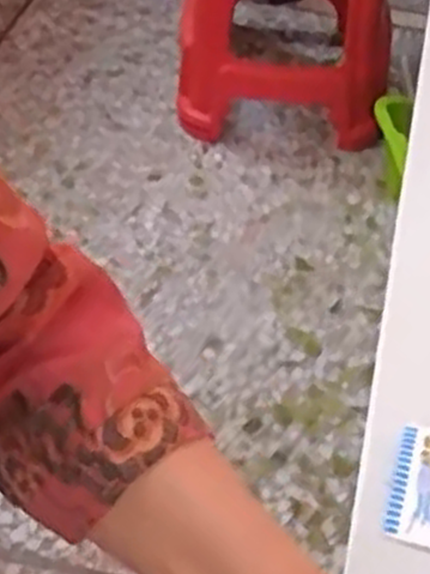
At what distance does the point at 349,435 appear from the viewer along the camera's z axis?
1.231 metres

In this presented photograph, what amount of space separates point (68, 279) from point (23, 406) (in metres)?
0.053

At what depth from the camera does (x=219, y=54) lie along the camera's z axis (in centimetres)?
140.4

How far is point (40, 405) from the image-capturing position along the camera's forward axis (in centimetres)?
37.0

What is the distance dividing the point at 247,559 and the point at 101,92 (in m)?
1.341

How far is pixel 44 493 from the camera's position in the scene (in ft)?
1.219

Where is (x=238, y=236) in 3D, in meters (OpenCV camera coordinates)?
(0.037, -0.078, 1.396)

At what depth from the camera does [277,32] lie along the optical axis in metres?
1.681

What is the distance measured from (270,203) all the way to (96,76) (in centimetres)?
41.1

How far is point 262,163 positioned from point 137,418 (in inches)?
46.36

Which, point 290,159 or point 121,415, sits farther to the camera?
point 290,159

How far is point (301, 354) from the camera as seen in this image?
1.292 metres

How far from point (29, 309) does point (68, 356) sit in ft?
0.079

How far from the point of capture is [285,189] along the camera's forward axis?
1.473 m

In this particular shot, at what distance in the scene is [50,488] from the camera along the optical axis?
14.53 inches

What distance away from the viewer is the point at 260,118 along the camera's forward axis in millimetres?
1556

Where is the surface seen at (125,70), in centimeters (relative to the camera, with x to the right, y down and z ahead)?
(-16.3, -39.2, 162.6)

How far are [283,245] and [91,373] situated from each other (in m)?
1.054

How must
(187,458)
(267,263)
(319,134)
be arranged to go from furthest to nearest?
(319,134) > (267,263) > (187,458)

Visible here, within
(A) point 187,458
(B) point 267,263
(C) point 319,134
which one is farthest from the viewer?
(C) point 319,134

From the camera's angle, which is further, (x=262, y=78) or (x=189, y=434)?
(x=262, y=78)

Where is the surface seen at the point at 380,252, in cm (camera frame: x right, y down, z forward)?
(26.1, -5.5, 141.8)
